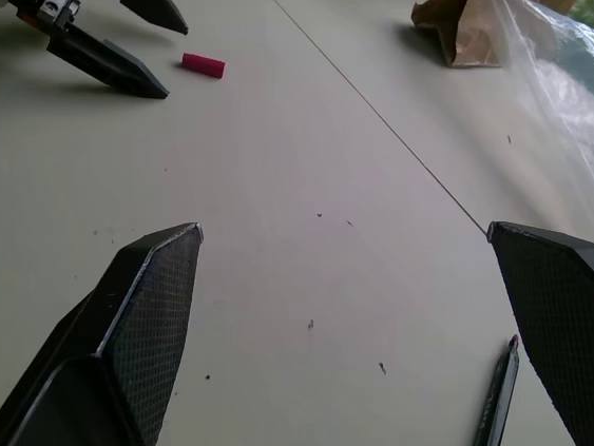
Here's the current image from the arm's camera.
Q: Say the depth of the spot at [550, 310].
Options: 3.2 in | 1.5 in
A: 3.2 in
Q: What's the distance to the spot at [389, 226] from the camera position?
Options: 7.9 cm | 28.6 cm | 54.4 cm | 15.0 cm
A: 28.6 cm
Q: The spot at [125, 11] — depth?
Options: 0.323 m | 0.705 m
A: 0.323 m
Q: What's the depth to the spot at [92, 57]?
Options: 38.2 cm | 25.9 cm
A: 25.9 cm
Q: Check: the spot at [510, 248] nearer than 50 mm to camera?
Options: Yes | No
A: No
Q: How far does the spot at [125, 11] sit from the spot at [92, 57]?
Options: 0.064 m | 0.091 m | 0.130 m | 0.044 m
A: 0.091 m
